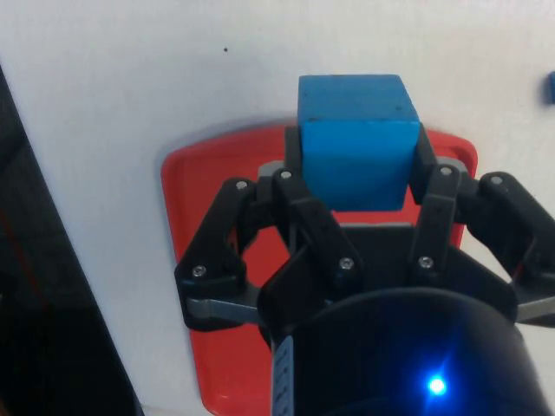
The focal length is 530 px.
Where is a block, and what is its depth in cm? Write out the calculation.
Location: (355, 139)
Opposite edges: (301, 143), (416, 143)
Span in pixels = 416 − 301 = 115 px
True span ≈ 4.3 cm
Depth = focal length × true span ÷ span in pixels = 530 × 4.3 ÷ 115 = 19.8 cm
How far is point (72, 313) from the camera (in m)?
1.638
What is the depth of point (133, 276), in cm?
51.5
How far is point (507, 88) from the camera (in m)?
0.413
